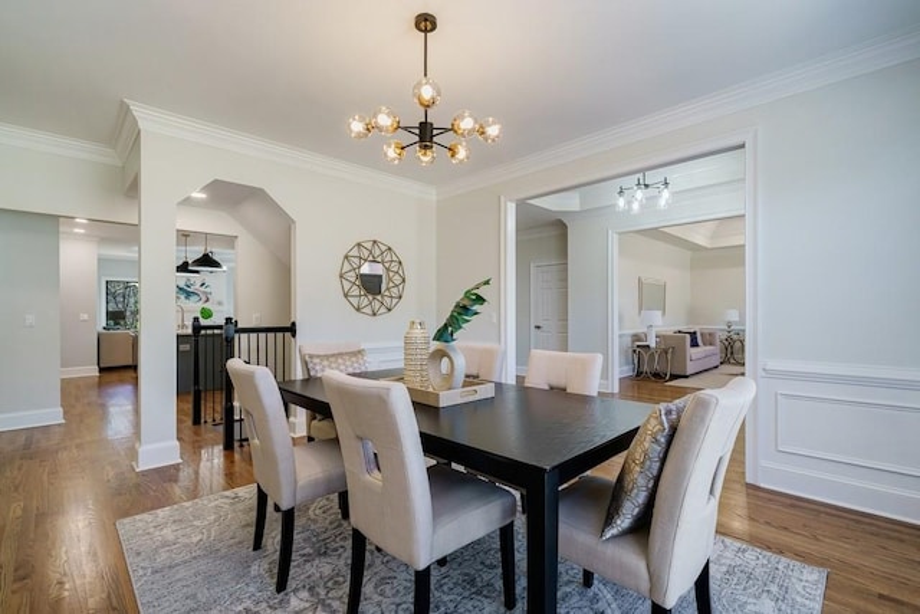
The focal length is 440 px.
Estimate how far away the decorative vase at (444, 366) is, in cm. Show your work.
Endpoints: (446, 343), (446, 390)
Physical size ~ 22.6 cm
Size in the image = 390 - 343 = 47 px
Distance from the camera = focal length * physical size / size in the image = 440 * 22.6 / 47 = 211.6 cm
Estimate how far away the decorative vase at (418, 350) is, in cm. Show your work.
Endpoints: (416, 320), (416, 387)
Physical size ~ 34.9 cm
Size in the image = 387 - 320 = 67 px
Distance from the camera = focal length * physical size / size in the image = 440 * 34.9 / 67 = 229.2 cm
